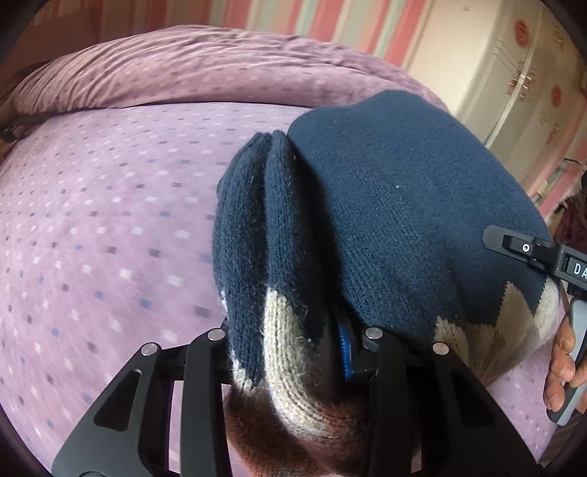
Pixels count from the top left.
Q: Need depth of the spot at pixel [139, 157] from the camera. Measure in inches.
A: about 11.1 inches
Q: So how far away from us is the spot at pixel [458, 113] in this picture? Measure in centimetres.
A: about 82.1 centimetres
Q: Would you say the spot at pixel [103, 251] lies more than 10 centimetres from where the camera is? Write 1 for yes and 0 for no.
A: 1
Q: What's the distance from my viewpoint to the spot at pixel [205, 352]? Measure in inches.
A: about 2.8 inches
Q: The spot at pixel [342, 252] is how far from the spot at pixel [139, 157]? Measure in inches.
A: about 13.3 inches
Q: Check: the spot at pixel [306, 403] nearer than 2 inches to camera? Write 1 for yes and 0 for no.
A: 0
